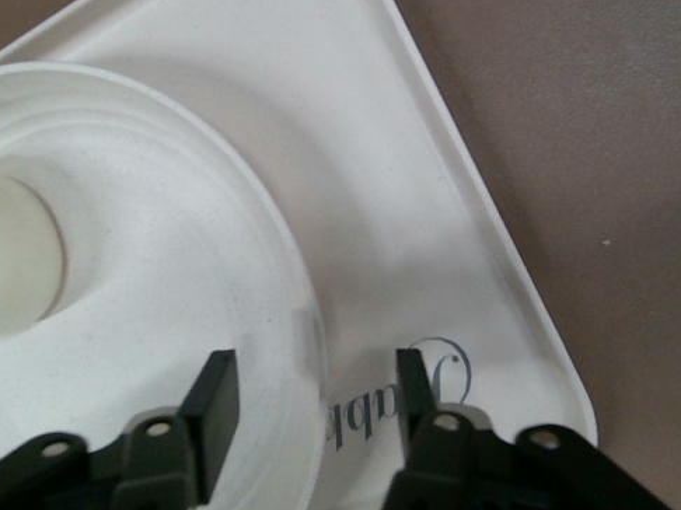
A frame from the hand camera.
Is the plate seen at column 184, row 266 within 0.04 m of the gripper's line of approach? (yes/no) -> no
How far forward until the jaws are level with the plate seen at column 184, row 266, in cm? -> 3.0 cm
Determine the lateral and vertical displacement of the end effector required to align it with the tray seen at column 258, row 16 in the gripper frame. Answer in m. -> 0.020 m to the left, 0.112 m up
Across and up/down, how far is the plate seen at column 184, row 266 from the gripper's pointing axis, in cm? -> 4.8 cm to the left, 2.5 cm up
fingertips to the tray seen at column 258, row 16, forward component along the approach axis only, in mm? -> 32 mm
